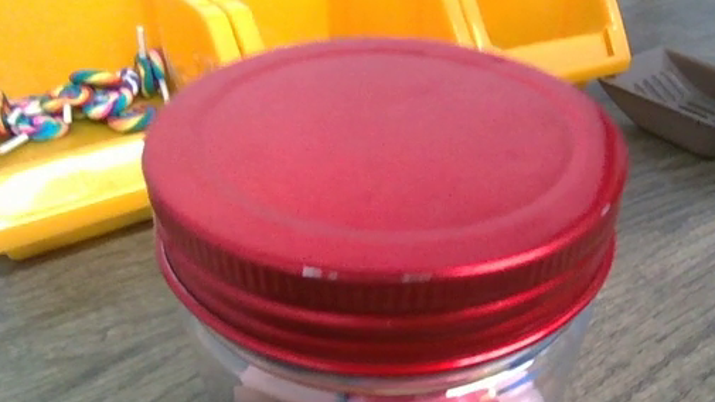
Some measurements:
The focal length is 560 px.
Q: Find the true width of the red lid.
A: 52 mm.
